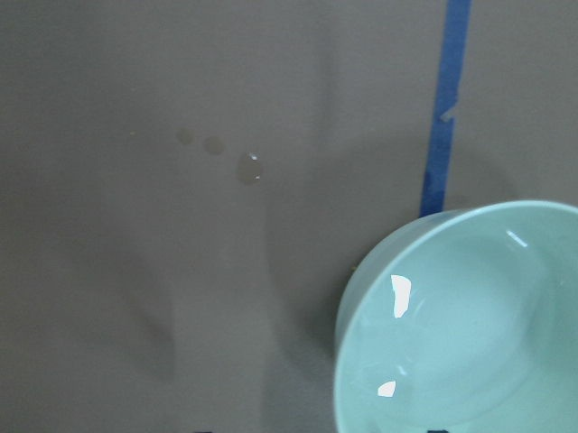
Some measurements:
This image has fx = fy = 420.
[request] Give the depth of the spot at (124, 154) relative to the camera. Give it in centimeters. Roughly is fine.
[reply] Around 16 centimeters.
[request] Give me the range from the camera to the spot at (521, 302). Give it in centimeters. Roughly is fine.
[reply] Around 19 centimeters.
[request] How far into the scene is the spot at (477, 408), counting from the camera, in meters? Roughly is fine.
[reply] Around 0.19 meters.
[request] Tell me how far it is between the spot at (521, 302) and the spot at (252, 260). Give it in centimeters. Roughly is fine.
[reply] Around 12 centimeters.
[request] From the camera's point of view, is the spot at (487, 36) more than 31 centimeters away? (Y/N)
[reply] N.
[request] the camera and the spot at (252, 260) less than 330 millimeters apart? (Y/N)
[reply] Y.
